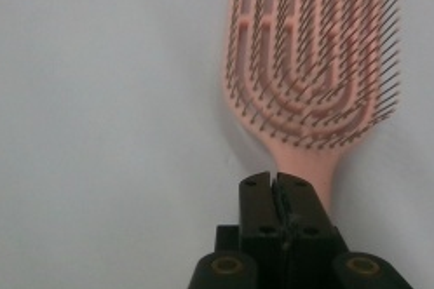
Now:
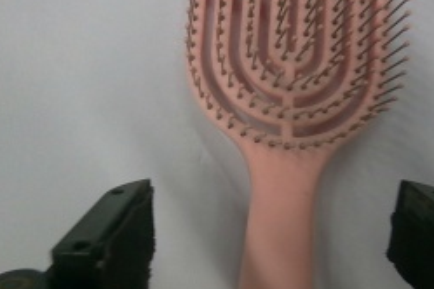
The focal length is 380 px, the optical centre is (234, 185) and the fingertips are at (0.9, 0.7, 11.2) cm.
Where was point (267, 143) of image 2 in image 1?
[292, 143]
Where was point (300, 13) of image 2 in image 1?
[315, 48]
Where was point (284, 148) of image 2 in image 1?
[306, 148]
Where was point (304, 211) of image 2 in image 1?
[325, 197]
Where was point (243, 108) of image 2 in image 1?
[272, 116]
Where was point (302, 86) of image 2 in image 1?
[317, 102]
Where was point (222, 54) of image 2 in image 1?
[254, 76]
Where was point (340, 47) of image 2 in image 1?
[345, 75]
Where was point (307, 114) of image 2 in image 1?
[322, 122]
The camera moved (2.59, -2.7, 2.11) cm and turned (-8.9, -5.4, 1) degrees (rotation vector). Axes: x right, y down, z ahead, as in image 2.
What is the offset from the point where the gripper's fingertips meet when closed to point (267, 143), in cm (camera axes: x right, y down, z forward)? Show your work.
In image 1: (292, 143)
Lens distortion: small
Without the rotation = (292, 143) rotated by (8.9, 5.4, -1) degrees = (330, 79)
Shift in y = 79 - 143 = -64 px
Pixels from centre = 79 - 185 = -106 px
Depth = (focal length * move down - pixels from centre * move ahead) / shift = (380 * (-2.7) - (-106) * 2.11) / (-64) = (-1026 - (-223.66)) / (-64) = -802.34 / (-64) = 12.5 cm
Right of the camera = (x - centre x) * depth / focal length = (267 - 234) * 12.5 / 380 = 1.1 cm
Down from the camera = (y - centre y) * depth / focal length = (143 - 185) * 12.5 / 380 = -1.4 cm
From the fingertips = (right, down, depth) - fingertips = (1.1, -1.4, 12.5) - (0.9, 0.7, 11.2) = (0.2, -2.1, 1.3) cm
Between the fingers? no
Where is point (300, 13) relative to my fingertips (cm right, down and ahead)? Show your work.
In image 1: (315, 48)
Lens distortion: small
Without the rotation = (315, 48) rotated by (8.9, 5.4, -1) degrees = (358, -30)
Shift in x = 358 - 300 = 58 px
Pixels from centre = 358 - 234 = 124 px
Depth = (focal length * move right - pixels from centre * move ahead) / shift = (380 * 2.59 - 124 * 2.11) / 58 = (984.2 - 261.64) / 58 = 722.56 / 58 = 12.5 cm
Right of the camera = (x - centre x) * depth / focal length = (300 - 234) * 12.5 / 380 = 2.2 cm
Down from the camera = (y - centre y) * depth / focal length = (13 - 185) * 12.5 / 380 = -5.7 cm
From the fingertips = (right, down, depth) - fingertips = (2.2, -5.7, 12.5) - (0.9, 0.7, 11.2) = (1.3, -6.4, 1.3) cm
Between the fingers? no
